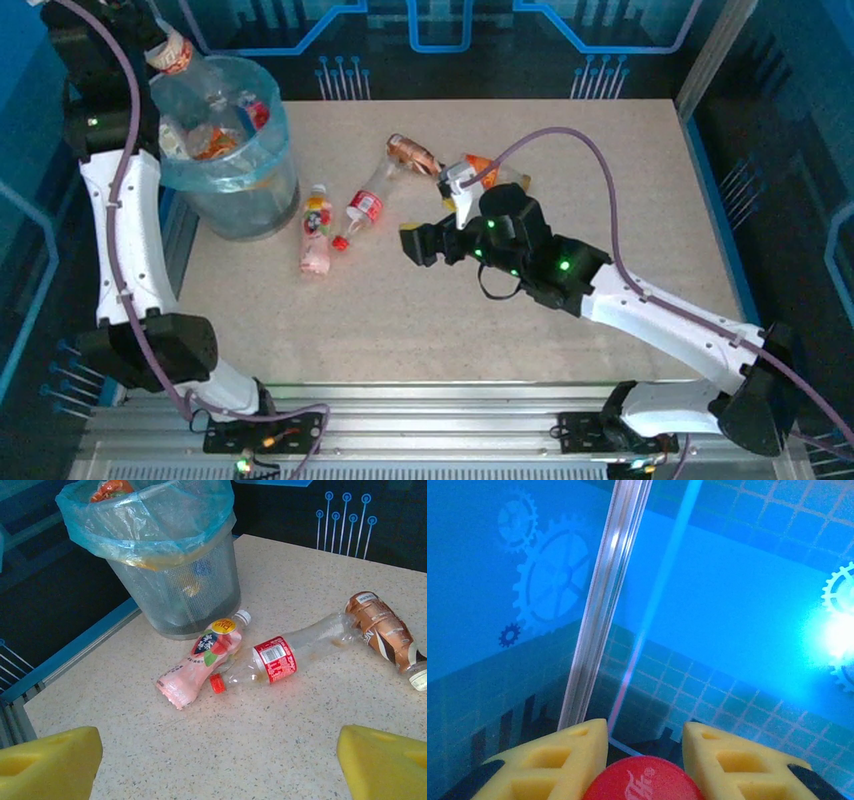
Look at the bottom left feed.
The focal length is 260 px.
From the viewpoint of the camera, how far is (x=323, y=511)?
55.9cm

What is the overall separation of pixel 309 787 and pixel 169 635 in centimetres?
36.2

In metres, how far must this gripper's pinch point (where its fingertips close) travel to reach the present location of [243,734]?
0.304

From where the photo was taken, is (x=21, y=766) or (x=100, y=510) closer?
(x=21, y=766)

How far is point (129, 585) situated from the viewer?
0.461m

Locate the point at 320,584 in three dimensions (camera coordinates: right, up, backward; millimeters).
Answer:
(222, 122, -545)

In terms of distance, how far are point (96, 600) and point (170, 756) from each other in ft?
1.481

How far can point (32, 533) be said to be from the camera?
0.508 m

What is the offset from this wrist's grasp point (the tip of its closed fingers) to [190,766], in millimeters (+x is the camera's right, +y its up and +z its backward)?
(-35, -140, -272)

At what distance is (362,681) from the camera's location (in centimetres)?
38.5

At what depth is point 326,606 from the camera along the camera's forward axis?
1.646 feet

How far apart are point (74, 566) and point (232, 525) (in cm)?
38.2

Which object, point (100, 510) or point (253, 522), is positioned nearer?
point (100, 510)

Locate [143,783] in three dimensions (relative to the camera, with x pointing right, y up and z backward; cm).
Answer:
(-10.0, -19.9, -36.6)

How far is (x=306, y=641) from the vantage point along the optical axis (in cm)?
39.6

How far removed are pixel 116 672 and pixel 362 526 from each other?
578 mm

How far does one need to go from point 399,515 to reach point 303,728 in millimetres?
421

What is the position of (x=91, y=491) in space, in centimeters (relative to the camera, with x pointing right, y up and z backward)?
(-21.8, 26.9, -46.0)

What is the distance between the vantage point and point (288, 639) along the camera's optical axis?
1.293ft

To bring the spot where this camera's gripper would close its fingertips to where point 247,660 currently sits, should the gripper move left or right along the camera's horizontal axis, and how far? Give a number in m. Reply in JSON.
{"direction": "right", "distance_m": 0.049}

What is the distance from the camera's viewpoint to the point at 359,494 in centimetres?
48.8

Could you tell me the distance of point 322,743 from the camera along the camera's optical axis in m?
0.344

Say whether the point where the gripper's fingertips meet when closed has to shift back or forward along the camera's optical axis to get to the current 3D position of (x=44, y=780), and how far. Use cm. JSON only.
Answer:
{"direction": "back", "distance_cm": 2.9}

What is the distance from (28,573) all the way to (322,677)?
598 mm

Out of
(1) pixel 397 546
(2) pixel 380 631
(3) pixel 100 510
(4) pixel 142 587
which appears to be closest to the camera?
(3) pixel 100 510

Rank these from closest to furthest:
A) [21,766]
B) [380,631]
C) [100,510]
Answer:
[21,766] < [100,510] < [380,631]

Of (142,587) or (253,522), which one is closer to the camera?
(142,587)
